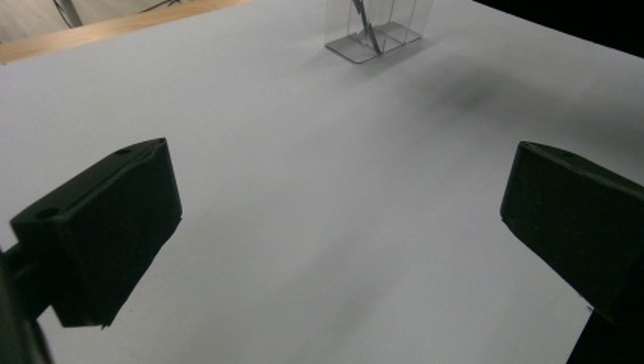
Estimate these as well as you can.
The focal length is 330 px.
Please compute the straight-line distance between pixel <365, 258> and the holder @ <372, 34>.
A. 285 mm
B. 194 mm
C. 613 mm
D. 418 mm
A
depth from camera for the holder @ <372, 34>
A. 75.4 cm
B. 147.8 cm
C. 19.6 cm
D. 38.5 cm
D
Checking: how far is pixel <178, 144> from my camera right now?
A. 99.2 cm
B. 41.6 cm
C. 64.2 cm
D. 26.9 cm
D
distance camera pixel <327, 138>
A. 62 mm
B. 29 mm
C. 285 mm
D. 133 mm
C
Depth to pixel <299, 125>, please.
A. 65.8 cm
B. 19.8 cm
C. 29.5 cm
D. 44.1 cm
C
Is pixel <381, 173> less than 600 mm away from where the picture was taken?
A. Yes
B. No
A
